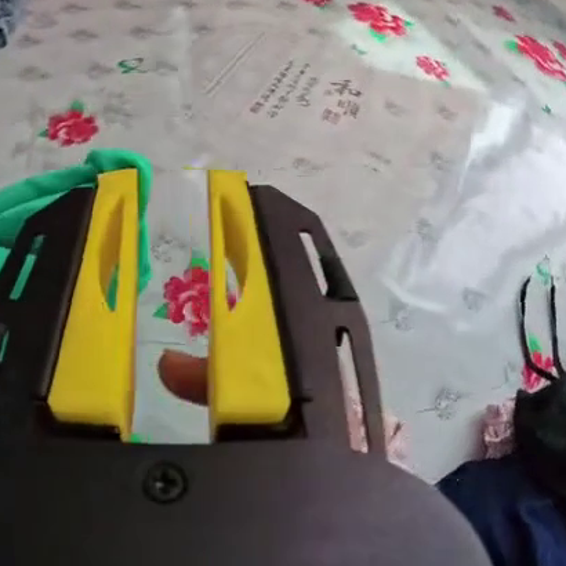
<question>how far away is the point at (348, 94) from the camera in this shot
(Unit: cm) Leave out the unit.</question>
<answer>72.5</answer>
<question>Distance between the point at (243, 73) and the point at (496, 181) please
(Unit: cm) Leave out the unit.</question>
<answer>54.8</answer>
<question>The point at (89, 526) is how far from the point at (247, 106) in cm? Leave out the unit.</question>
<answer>69.6</answer>
